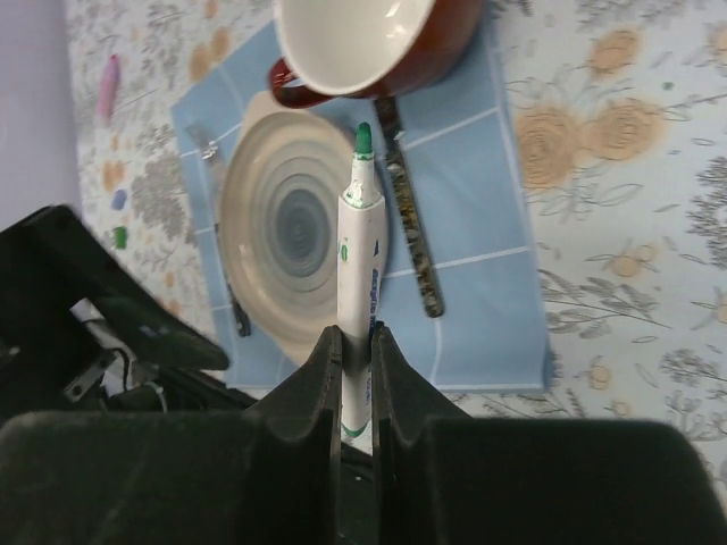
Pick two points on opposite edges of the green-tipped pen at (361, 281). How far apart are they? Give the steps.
Real span ~ 1.2 cm
Opposite edges: (337, 281), (379, 281)
Apparent span = 379 - 337 = 42 px
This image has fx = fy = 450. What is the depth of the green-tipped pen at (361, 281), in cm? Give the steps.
Distance from the camera = focal length * real span / apparent span = 450 * 1.2 / 42 = 12.9 cm
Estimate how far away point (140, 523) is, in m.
0.030
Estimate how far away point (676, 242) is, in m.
0.210
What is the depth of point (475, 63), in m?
0.261
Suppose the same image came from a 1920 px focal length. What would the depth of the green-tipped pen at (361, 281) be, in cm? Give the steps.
Distance from the camera = focal length * real span / apparent span = 1920 * 1.2 / 42 = 54.9 cm
